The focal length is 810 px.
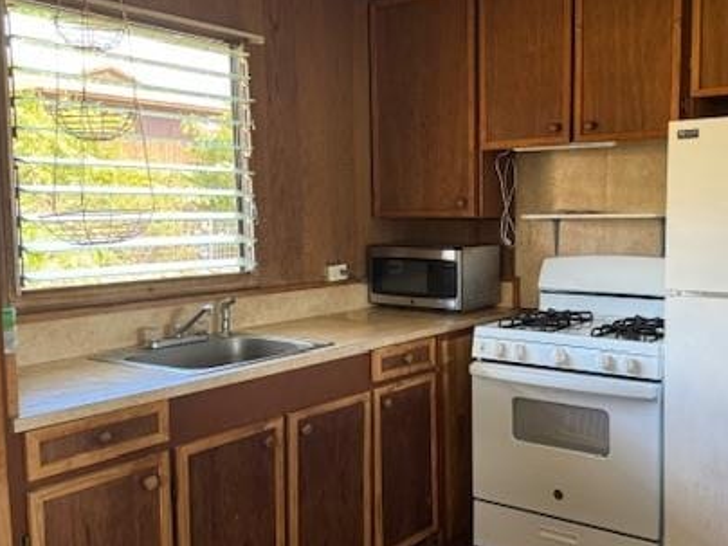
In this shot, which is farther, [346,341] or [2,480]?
[346,341]

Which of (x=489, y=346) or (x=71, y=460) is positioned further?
(x=489, y=346)

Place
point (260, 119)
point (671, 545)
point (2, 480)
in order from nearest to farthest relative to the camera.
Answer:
point (2, 480) → point (671, 545) → point (260, 119)

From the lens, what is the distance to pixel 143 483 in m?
2.11

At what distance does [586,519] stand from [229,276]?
1542 millimetres

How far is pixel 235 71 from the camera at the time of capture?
3.01 meters

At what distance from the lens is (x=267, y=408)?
96.0 inches

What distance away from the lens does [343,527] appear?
8.95 ft

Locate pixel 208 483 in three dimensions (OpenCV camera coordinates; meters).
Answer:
(-0.43, 0.58, 2.29)

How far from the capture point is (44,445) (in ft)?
6.25

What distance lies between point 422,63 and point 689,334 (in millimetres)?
1663

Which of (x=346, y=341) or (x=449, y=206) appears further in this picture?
(x=449, y=206)

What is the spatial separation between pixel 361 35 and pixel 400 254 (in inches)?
38.8

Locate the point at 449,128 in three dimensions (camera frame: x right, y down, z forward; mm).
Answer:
(363, -609, 3390)

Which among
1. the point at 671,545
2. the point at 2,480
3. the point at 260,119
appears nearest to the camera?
the point at 2,480

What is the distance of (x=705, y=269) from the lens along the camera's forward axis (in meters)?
2.40

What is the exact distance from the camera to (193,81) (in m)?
2.87

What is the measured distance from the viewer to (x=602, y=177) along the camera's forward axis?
330cm

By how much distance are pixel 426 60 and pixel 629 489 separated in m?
1.92

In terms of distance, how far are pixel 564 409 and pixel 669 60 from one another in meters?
1.30

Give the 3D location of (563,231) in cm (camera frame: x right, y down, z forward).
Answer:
(86, -18, 342)

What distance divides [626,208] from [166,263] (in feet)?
5.93

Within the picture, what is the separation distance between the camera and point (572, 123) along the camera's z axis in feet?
10.0
